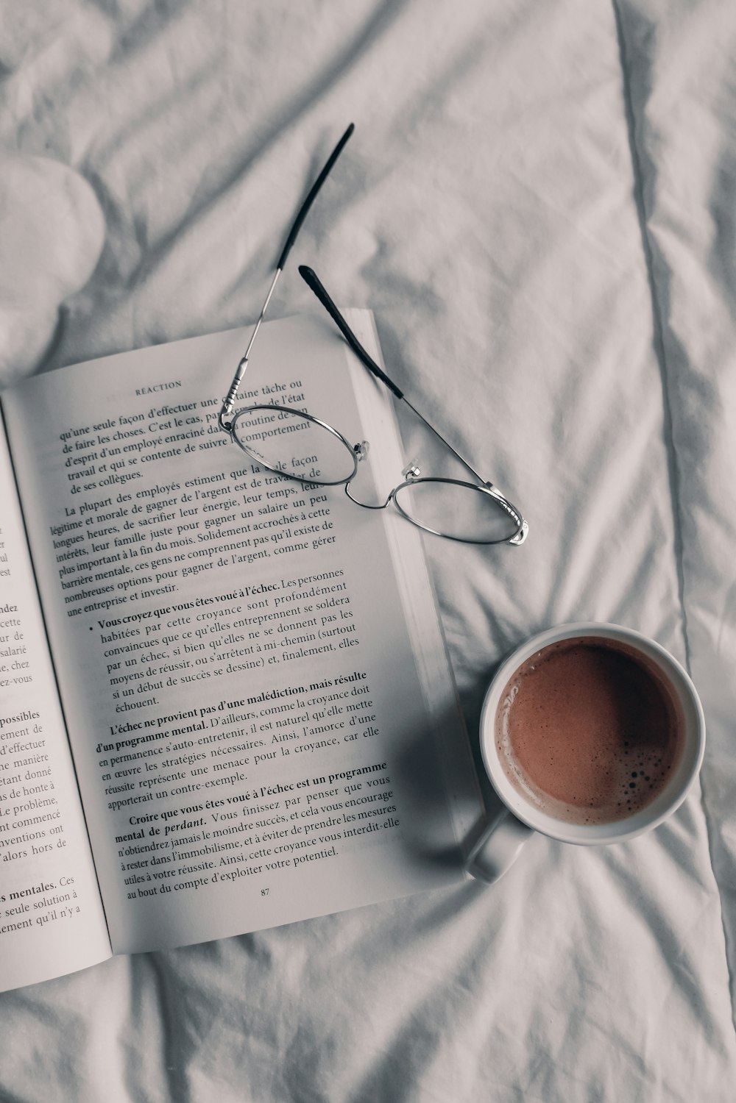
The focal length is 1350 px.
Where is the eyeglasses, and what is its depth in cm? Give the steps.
Location: (344, 458)
Endpoints: (255, 326), (513, 544)
Size in the image = √((513 - 255)² + (544 - 326)²) = 338 px
Physical size ≈ 13.1 cm
Depth = focal length × physical size / size in the image = 1350 × 13.1 / 338 = 52.3 cm
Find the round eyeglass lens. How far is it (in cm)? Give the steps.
Location: (295, 445)
Endpoints: (233, 419), (355, 470)
Size in the image = √((355 - 233)² + (470 - 419)²) = 132 px
Physical size ≈ 5.1 cm
Depth = focal length × physical size / size in the image = 1350 × 5.1 / 132 = 52.2 cm
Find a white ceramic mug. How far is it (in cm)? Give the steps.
Location: (532, 816)
Endpoints: (468, 871), (678, 662)
Size in the image = √((678 - 468)² + (871 - 662)²) = 296 px
Physical size ≈ 10.8 cm
Depth = focal length × physical size / size in the image = 1350 × 10.8 / 296 = 49.3 cm
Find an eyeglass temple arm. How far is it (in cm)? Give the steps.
Location: (280, 268)
Endpoints: (220, 423), (352, 123)
Size in the image = √((352 - 220)² + (423 - 123)²) = 328 px
Physical size ≈ 12.8 cm
Depth = focal length × physical size / size in the image = 1350 × 12.8 / 328 = 52.7 cm
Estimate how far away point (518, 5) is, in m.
0.532
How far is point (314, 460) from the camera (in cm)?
52.1
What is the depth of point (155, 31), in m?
0.532
